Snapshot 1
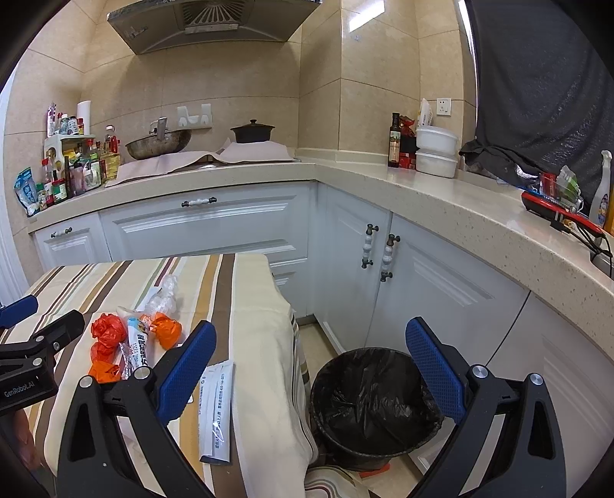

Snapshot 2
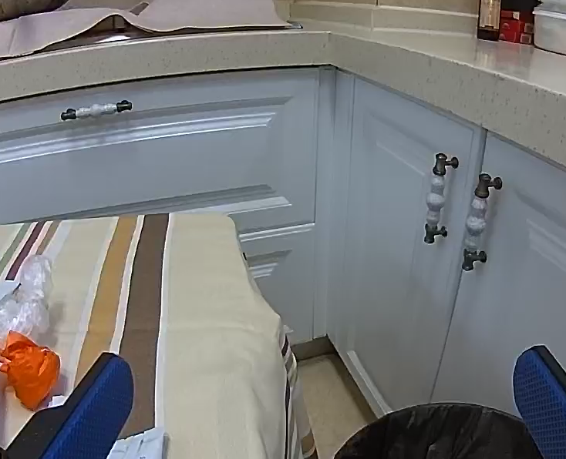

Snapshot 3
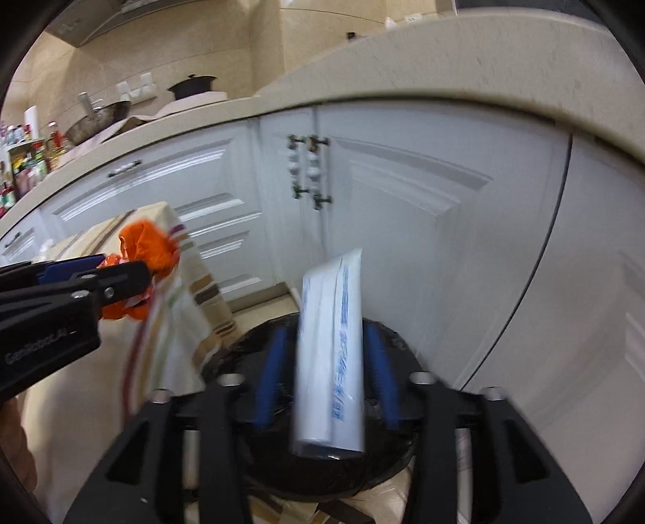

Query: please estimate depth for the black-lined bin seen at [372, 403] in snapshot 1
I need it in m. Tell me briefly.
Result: About 0.453 meters.
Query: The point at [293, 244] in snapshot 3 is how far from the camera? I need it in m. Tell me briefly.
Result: Depth: 0.666 meters.
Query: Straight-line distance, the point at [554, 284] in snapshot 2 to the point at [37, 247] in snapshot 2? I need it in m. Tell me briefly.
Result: That's roughly 0.543 meters.
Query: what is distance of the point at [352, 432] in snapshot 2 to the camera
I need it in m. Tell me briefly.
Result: Maybe 0.945 meters.
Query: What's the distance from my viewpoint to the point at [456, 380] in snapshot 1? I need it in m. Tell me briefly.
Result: 0.064 meters from the camera.
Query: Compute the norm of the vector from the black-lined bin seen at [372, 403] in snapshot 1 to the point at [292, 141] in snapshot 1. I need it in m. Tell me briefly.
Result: approx 1.301 meters
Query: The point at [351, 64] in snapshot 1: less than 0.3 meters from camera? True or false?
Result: false
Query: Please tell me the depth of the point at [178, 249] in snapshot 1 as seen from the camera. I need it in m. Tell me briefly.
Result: The point at [178, 249] in snapshot 1 sits about 0.725 meters away.
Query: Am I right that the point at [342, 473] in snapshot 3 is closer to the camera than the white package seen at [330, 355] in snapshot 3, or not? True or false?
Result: false
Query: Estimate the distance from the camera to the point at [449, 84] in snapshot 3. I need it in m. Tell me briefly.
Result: Maybe 0.106 meters.
